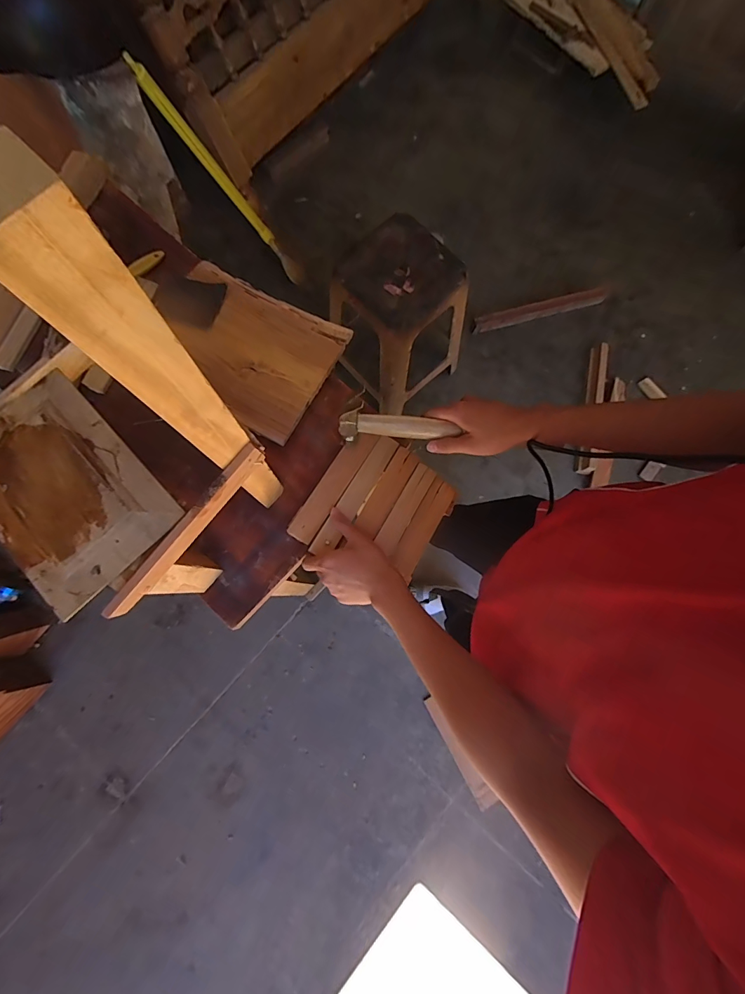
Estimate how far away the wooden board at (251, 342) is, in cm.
66.7
